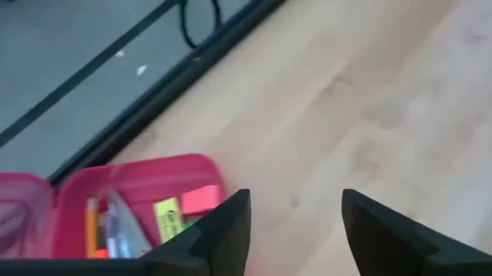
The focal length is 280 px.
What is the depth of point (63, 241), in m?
0.222
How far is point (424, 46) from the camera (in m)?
0.297
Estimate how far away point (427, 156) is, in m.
0.254
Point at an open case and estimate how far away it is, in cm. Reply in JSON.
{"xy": [127, 207], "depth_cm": 24.8}
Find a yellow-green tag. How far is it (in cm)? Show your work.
Position in the image: (169, 218)
Edges: (157, 222), (181, 217)
Apparent size = sqrt((181 - 157)**2 + (222 - 217)**2) = 25 px
True size ~ 2.3 cm
Depth = focal length * true size / apparent size = 280 * 2.3 / 25 = 25.8 cm
